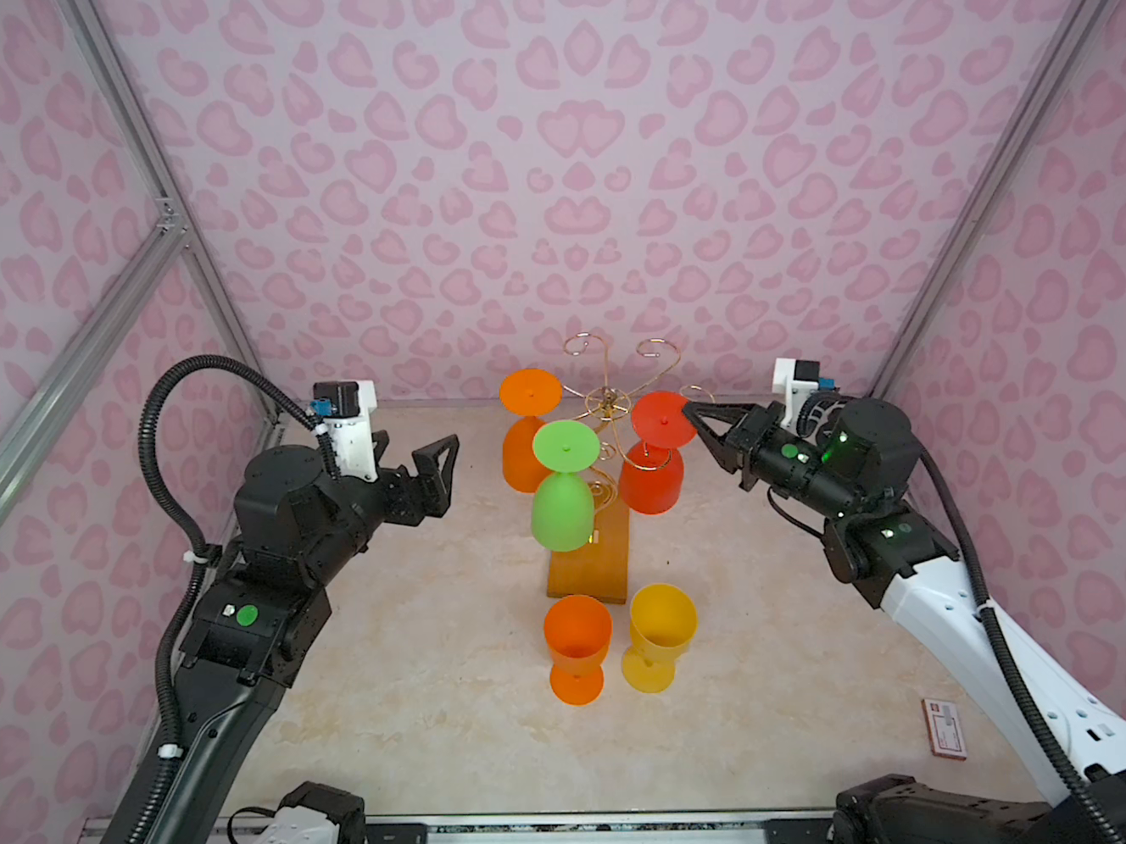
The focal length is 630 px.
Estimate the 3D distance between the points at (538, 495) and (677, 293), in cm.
50.0
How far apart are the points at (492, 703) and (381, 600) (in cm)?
23.3
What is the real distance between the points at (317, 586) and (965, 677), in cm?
50.8
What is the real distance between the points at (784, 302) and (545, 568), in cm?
61.8
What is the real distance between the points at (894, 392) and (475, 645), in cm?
91.5
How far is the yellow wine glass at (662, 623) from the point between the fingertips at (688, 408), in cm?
30.1
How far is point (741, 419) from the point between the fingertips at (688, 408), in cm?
6.2
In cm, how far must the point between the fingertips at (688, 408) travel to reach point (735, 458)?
9.3
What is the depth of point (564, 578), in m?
0.97
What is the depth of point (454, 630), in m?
0.94
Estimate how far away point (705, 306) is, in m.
1.11
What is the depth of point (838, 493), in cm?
60.2
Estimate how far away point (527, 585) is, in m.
0.98
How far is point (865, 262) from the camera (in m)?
1.04
